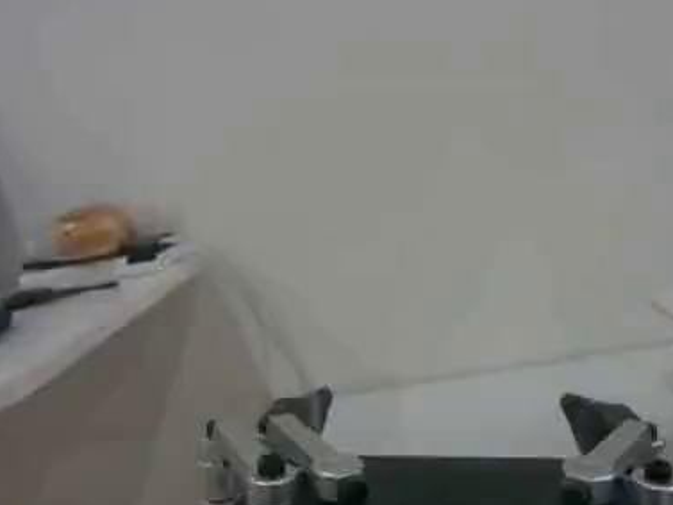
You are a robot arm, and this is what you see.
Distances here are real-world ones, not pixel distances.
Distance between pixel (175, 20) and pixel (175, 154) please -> ~154 millimeters
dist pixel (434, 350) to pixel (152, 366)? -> ~371 millimeters
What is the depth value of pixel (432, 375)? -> ~724 millimeters
